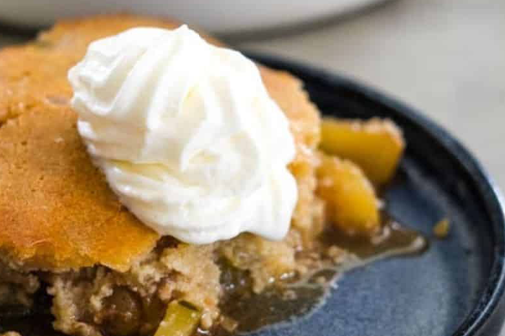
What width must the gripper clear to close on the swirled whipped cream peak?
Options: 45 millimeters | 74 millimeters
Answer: 45 millimeters
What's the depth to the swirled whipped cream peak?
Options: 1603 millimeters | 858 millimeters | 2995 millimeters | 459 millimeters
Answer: 459 millimeters
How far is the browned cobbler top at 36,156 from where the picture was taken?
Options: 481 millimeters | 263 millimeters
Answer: 481 millimeters
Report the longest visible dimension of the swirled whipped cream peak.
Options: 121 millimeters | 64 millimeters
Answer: 64 millimeters
